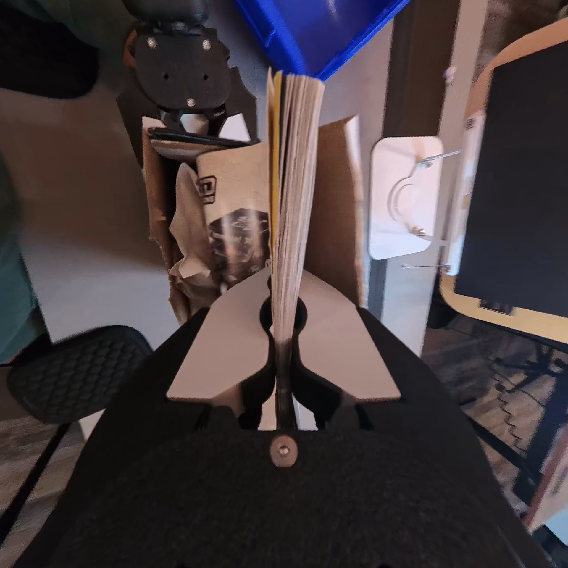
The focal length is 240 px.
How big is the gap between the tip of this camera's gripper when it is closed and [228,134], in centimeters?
15.6

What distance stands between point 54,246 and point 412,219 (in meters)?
0.61

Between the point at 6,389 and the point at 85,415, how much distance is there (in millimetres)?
120

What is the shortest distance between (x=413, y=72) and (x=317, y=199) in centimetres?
50.7

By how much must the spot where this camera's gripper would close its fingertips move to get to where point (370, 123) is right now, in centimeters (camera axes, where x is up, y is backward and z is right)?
(27.5, -27.6, 15.3)

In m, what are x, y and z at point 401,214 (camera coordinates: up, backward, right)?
(0.142, -0.487, 0.240)

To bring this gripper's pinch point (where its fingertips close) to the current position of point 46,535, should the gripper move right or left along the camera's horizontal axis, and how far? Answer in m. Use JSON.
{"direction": "left", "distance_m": 0.042}

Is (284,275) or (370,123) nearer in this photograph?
(284,275)

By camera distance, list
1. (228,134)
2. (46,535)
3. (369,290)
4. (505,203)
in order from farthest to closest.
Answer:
(369,290) > (505,203) > (228,134) > (46,535)

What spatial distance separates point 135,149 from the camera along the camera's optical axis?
0.21m

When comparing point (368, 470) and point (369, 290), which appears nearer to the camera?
point (368, 470)

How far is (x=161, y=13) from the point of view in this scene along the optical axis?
125 mm

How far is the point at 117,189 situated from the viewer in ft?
1.08

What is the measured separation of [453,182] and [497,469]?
409.2 cm

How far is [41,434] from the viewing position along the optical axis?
104.2 centimetres

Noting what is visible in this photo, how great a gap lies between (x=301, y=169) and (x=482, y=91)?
0.39m

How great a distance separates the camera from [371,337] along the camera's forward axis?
0.269ft

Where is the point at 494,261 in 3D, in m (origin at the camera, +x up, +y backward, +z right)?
(0.031, -0.327, 0.289)

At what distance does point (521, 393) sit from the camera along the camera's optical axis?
254.9 centimetres

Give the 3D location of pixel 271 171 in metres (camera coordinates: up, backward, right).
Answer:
(0.033, -0.070, -0.004)

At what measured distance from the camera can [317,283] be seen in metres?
0.11

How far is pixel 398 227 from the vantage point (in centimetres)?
50.0

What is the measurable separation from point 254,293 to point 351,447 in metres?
0.07

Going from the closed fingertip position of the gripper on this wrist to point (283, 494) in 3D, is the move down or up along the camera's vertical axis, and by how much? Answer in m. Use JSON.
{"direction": "down", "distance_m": 0.047}

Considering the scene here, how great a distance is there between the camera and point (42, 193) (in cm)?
30.3

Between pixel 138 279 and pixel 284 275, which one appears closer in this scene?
pixel 284 275

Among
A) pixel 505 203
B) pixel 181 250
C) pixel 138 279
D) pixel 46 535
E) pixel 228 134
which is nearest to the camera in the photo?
pixel 46 535
